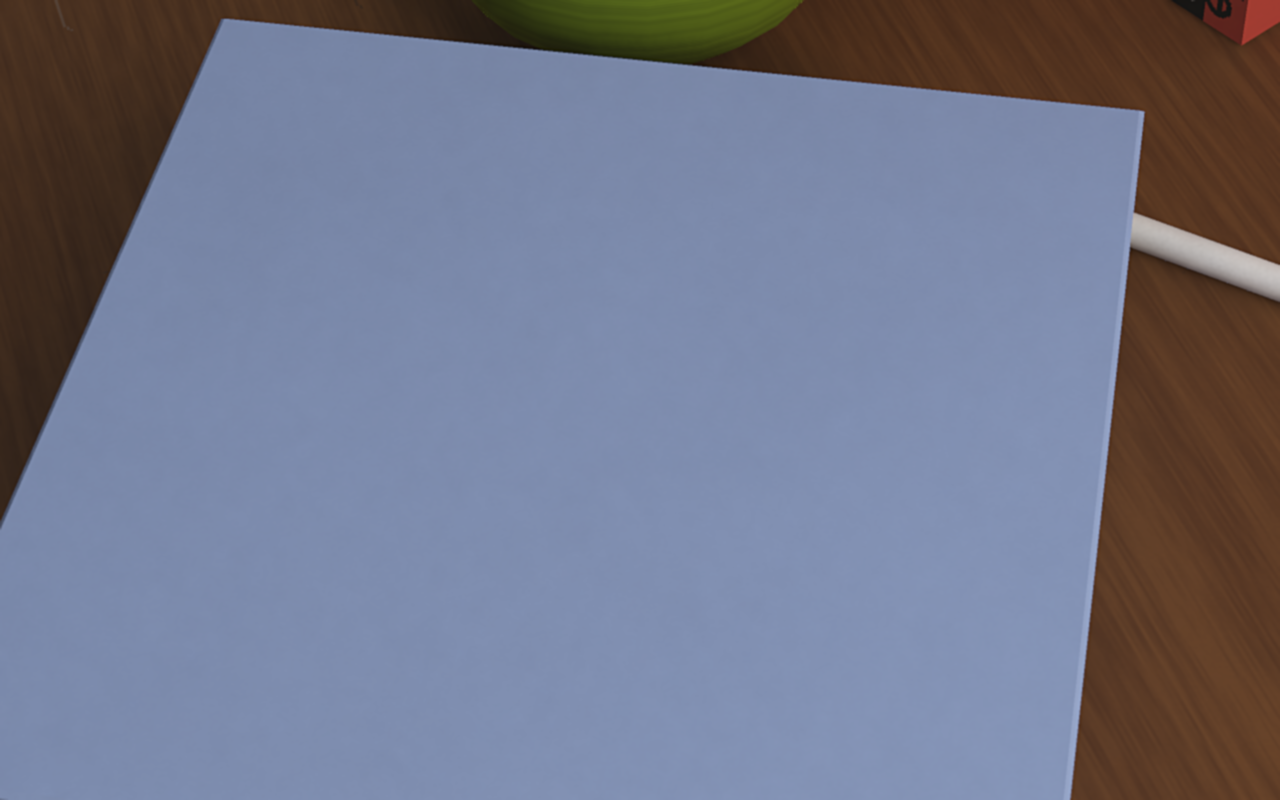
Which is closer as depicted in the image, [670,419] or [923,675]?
[923,675]

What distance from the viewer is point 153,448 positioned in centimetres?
41.9

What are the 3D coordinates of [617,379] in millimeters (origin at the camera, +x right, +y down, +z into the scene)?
(-3, -3, 426)

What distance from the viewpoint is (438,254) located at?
445mm

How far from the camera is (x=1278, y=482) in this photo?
47.0 cm

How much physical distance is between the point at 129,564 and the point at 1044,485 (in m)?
0.123

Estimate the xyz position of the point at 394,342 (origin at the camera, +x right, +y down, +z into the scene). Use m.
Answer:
(-0.035, -0.008, 0.433)

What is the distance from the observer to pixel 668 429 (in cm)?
42.0

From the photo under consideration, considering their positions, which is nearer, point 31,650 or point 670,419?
point 31,650

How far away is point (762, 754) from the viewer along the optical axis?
38.0 cm

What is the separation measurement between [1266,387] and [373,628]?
0.163 metres

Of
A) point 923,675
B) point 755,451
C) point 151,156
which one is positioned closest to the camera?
point 923,675

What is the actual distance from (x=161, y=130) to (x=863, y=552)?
0.185 m

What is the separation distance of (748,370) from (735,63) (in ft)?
0.421

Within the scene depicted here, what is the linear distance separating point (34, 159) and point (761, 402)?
6.58 inches

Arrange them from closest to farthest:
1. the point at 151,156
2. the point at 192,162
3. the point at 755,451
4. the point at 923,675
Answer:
the point at 923,675 < the point at 755,451 < the point at 192,162 < the point at 151,156

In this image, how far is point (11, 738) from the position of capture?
385 mm

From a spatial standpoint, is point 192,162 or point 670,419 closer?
point 670,419

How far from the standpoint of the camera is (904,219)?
0.448 m

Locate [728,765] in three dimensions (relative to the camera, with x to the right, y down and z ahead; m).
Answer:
(0.011, 0.045, 0.379)

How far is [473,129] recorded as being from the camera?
18.27 inches

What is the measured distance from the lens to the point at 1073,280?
0.438m

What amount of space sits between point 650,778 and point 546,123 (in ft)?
0.410
